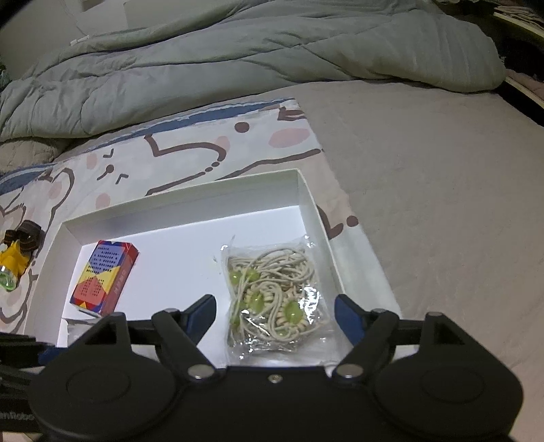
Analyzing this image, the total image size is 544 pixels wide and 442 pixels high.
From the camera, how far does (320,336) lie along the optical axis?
18.8 centimetres

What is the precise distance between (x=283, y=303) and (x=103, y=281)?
0.623ft

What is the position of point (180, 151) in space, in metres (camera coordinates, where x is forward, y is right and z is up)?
(0.374, -0.158, 0.138)

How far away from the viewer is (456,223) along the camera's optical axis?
0.859ft

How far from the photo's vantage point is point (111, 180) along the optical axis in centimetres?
35.4

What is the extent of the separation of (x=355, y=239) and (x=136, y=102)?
59.4cm

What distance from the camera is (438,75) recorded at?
510mm

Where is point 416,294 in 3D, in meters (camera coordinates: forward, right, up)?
(0.216, 0.135, -0.056)

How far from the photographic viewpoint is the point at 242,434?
3.7 cm

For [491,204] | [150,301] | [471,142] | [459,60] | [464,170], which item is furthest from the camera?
[459,60]

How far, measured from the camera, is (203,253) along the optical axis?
253 mm

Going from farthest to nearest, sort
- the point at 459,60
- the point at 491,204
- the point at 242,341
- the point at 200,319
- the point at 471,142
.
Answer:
1. the point at 459,60
2. the point at 471,142
3. the point at 491,204
4. the point at 242,341
5. the point at 200,319

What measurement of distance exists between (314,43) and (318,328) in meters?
0.629

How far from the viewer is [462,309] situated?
19.6cm

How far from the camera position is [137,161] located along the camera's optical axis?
14.50 inches

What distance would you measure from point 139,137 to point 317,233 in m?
0.382

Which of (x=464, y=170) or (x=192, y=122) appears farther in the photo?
(x=192, y=122)

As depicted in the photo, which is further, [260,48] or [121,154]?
[260,48]

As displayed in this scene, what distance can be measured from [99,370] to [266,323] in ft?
0.458

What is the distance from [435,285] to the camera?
21.9cm

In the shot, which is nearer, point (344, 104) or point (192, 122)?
point (192, 122)

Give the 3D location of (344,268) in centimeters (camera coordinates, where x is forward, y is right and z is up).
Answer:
(21.0, 5.7, -2.7)

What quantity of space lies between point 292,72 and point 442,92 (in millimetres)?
440
